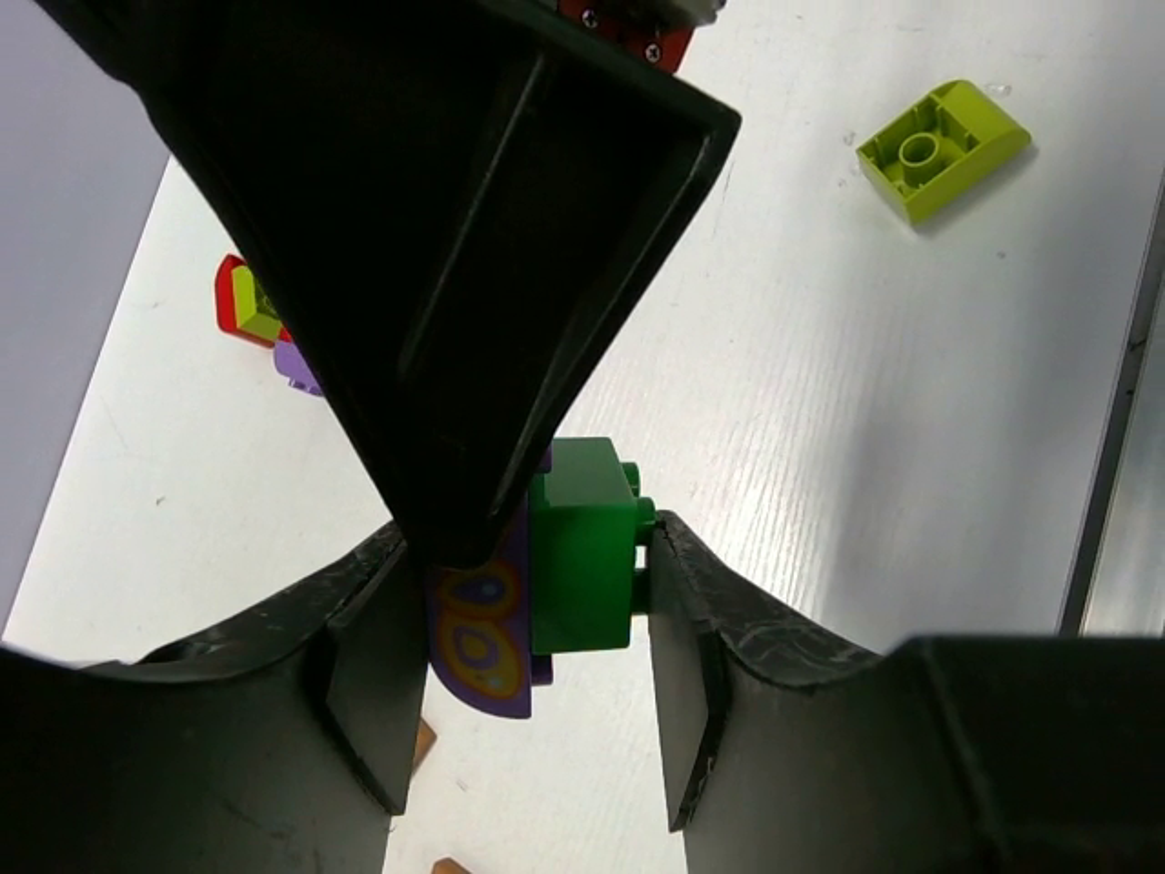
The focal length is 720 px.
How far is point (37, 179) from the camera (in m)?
0.559
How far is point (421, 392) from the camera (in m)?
0.103
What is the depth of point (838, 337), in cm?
28.1
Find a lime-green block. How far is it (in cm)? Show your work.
Position in the image: (952, 137)
Edges: (912, 108), (972, 186)
Apparent size = sqrt((972 - 912)^2 + (186 - 108)^2) = 98 px
Actual size ≈ 3.6 cm
Depth = focal length * actual size / apparent size = 720 * 3.6 / 98 = 26.4 cm
